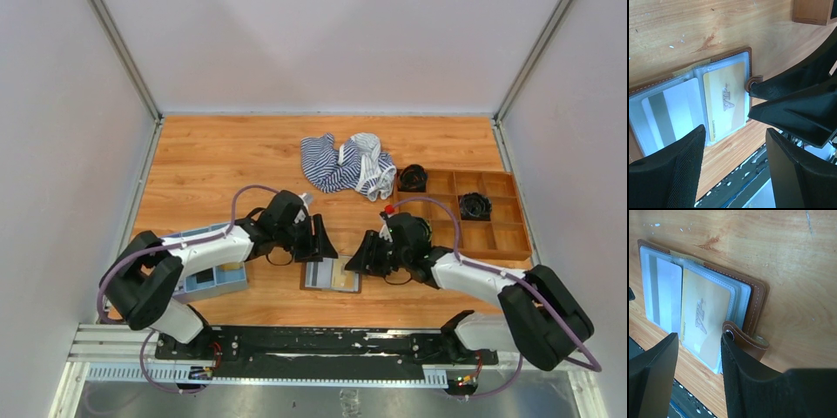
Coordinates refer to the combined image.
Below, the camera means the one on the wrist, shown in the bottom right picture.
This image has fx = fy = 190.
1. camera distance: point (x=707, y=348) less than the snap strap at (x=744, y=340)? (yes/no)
no
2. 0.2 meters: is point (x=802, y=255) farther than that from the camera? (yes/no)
no
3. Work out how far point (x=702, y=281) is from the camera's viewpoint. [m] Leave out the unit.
0.150
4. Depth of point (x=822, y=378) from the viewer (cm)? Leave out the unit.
3.5
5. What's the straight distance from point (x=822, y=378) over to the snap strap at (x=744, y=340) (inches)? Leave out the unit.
4.0
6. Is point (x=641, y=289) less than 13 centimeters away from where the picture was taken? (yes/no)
no
